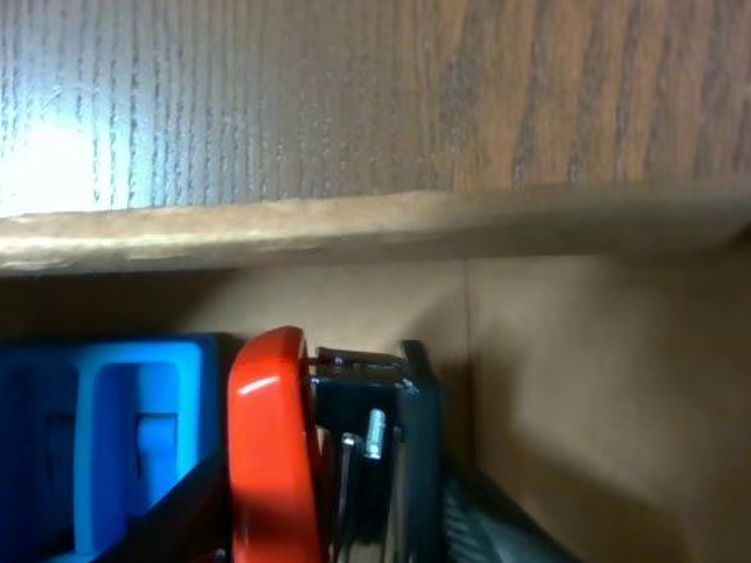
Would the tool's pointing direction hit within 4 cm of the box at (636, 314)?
No
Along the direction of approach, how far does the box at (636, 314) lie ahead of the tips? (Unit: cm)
Looks like 6.2 cm.
